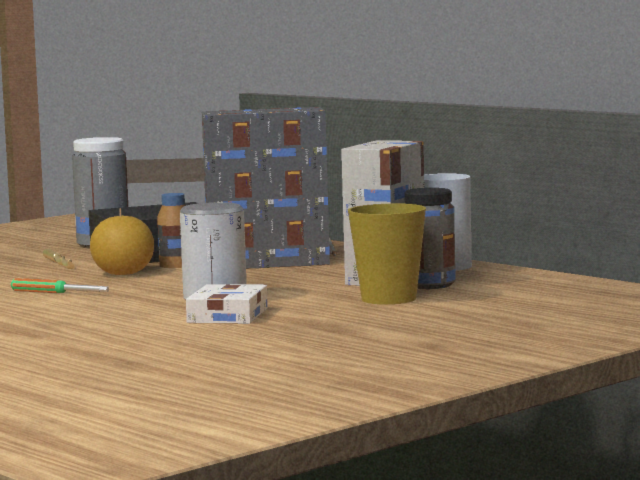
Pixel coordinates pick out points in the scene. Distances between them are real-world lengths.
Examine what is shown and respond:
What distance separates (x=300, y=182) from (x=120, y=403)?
724 mm

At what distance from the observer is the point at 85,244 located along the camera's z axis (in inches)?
97.24

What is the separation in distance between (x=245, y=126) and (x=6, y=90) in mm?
2400

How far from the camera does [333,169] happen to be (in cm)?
289.9

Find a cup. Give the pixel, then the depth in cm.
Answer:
(387, 250), 199.1 cm

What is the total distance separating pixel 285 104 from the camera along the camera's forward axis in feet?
9.735

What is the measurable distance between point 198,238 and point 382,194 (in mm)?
231

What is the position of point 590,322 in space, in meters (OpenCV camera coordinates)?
(0.286, 0.087, 1.878)

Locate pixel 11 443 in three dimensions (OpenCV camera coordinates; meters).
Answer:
(-0.255, 0.168, 1.466)

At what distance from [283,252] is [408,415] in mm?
758

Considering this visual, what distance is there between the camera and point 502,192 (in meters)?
2.629

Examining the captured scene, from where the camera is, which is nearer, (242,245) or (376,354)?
(376,354)

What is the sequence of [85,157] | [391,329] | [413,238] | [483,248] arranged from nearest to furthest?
[391,329] → [413,238] → [85,157] → [483,248]

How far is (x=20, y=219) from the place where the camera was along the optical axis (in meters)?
4.573

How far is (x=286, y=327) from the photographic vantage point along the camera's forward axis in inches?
74.78

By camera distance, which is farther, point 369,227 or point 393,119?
point 393,119

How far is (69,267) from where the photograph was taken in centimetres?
230.6

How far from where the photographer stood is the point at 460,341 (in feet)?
5.920
